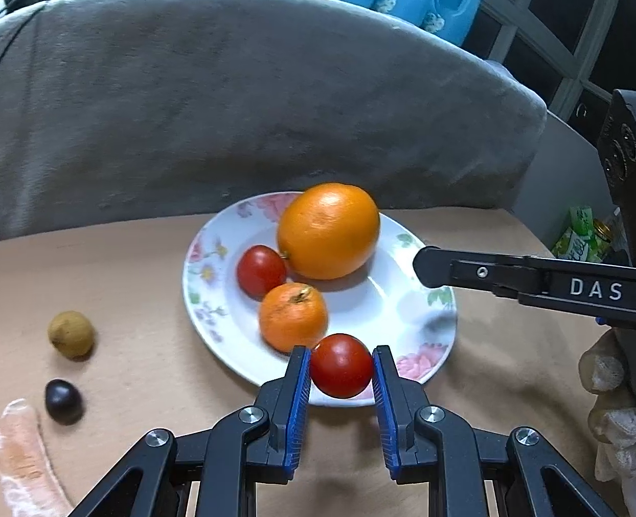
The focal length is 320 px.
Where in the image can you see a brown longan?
(70,335)

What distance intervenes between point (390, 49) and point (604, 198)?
822 mm

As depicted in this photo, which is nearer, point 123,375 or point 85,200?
point 123,375

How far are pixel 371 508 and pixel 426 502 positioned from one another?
0.03 m

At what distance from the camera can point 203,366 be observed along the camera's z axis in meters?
0.16

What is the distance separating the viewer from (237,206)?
22.8 cm

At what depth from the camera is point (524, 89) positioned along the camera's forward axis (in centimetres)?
27.8

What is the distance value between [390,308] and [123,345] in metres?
0.18

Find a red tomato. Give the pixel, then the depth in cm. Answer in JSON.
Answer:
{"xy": [260, 271], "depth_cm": 19.2}

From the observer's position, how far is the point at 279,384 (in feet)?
0.32

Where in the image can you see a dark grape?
(62, 400)

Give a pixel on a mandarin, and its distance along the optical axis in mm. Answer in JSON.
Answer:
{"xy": [293, 316], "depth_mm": 165}

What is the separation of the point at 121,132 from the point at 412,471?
0.25 m

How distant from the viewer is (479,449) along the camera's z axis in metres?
0.06

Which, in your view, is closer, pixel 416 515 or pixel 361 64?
pixel 416 515

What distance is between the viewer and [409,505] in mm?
123

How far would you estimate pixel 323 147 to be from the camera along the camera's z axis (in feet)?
0.84

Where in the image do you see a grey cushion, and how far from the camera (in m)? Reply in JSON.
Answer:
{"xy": [225, 103], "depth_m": 0.199}

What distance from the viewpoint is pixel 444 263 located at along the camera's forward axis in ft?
0.50

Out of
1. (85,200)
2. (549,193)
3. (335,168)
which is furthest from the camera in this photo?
(549,193)

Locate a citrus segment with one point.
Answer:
[25,466]

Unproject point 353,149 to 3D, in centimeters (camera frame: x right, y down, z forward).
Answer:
(3.0, -9.7, 26.8)

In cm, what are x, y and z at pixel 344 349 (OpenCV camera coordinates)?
(1.0, 3.4, 11.4)
